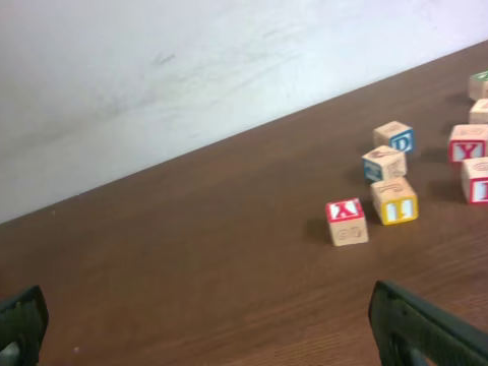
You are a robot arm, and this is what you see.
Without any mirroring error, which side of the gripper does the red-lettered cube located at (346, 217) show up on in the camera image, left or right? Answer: right
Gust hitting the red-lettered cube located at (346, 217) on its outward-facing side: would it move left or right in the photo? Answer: left
